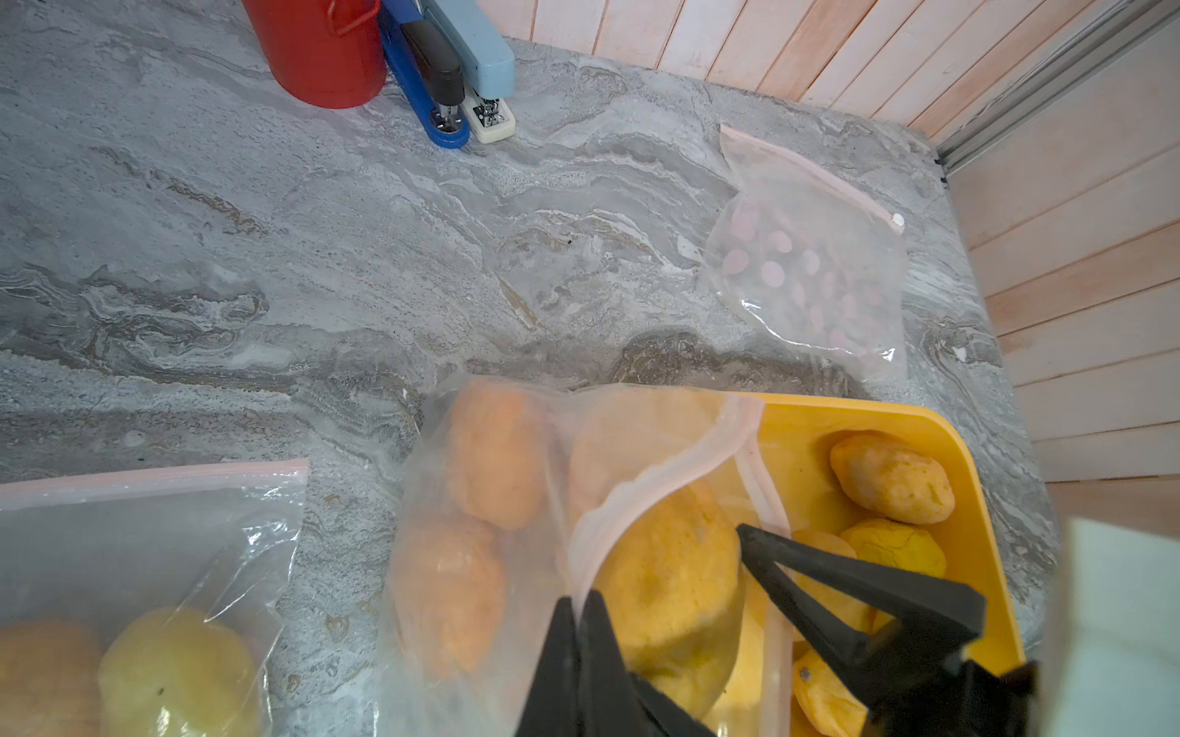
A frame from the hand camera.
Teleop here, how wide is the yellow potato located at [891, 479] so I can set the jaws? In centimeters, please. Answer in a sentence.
To grasp the yellow potato located at [891, 479], the gripper must open about 5.6 cm.
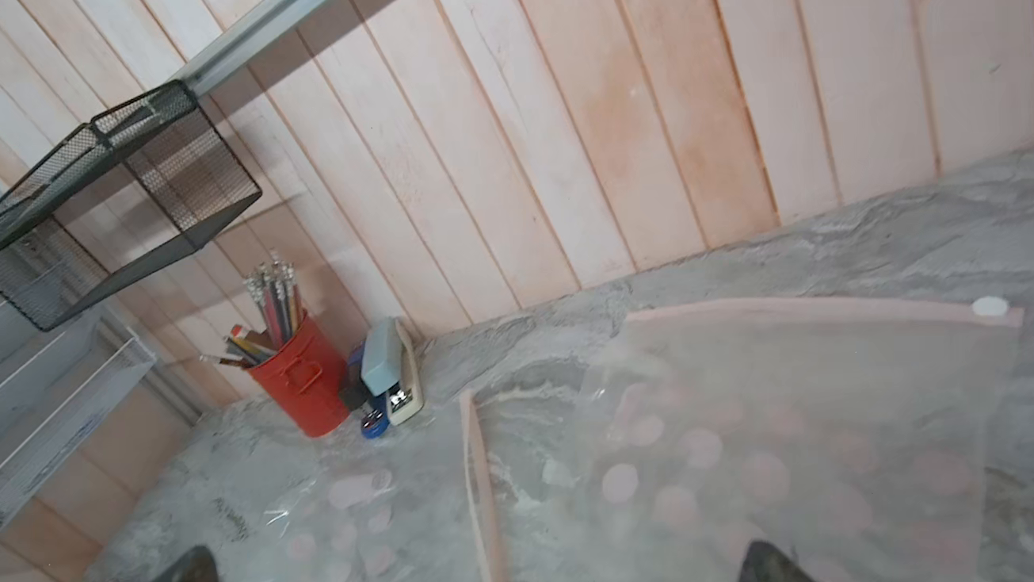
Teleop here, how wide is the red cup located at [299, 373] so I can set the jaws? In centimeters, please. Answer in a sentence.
To grasp the red cup located at [299, 373], the gripper must open about 11.4 cm.
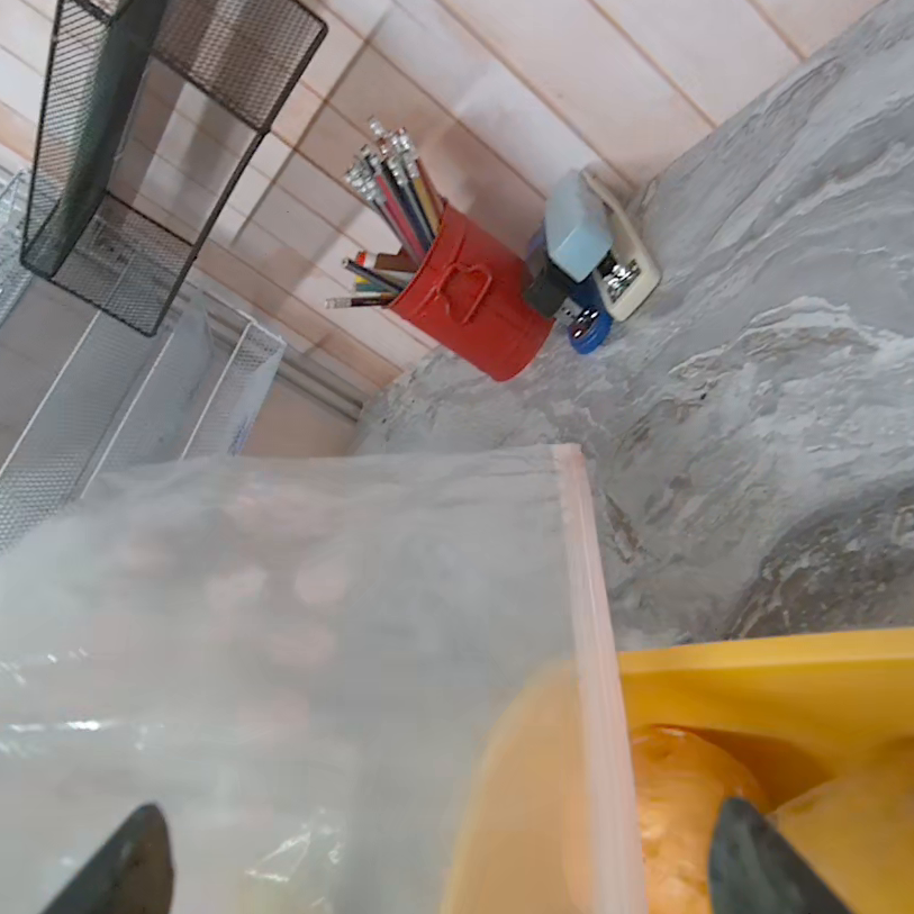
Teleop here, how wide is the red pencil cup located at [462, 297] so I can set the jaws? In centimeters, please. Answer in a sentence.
To grasp the red pencil cup located at [462, 297], the gripper must open about 11.1 cm.
